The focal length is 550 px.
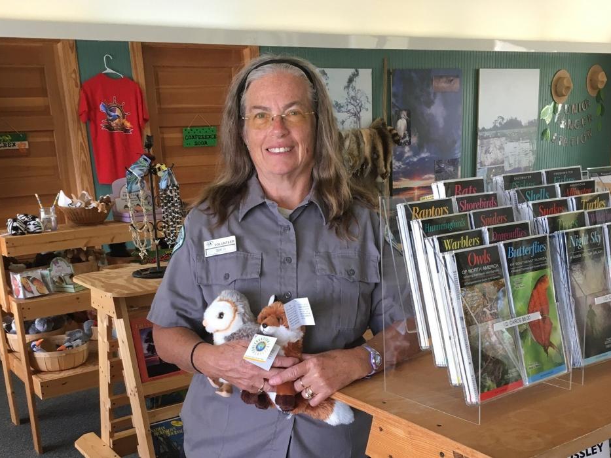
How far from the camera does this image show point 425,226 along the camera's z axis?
0.98 metres

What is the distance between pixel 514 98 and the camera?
22.4 ft

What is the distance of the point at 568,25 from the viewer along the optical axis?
7201mm

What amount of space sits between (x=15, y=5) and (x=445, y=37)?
432 centimetres

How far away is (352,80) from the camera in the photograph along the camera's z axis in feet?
18.2

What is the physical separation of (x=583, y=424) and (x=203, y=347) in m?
0.82

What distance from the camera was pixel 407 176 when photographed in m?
6.06

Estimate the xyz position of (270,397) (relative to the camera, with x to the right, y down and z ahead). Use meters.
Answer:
(-0.08, 0.39, 1.28)

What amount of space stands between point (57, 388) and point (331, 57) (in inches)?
156

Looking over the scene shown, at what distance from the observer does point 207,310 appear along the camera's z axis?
1.33 meters

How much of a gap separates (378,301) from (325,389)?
13.9 inches

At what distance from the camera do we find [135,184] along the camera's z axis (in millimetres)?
2451

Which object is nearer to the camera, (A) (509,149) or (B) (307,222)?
(B) (307,222)

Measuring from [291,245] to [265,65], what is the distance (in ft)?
1.55

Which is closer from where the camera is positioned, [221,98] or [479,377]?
[479,377]

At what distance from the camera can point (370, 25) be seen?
5723 mm

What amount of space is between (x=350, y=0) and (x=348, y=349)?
5.02 metres

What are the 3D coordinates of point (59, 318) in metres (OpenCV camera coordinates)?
(-1.38, 0.51, 3.09)

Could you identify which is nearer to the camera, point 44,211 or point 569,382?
point 569,382

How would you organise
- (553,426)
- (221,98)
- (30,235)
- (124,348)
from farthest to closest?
(221,98) → (30,235) → (124,348) → (553,426)

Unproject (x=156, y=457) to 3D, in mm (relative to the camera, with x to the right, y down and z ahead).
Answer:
(-644, 992, 2379)

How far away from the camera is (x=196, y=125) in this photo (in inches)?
192

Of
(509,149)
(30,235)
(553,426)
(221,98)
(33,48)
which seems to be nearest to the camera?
(553,426)
